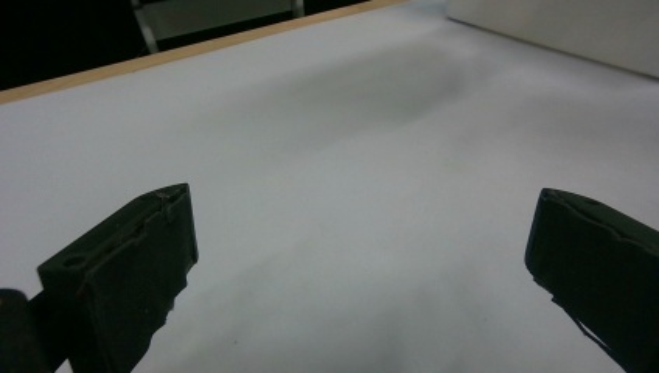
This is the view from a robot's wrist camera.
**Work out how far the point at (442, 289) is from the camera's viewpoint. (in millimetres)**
161 mm

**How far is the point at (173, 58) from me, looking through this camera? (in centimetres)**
43.2 cm

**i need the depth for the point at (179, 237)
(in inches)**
3.2 in

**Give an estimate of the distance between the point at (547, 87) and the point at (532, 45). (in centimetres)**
10.3 cm

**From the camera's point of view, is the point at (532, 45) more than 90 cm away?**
No

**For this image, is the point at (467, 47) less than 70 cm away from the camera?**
Yes

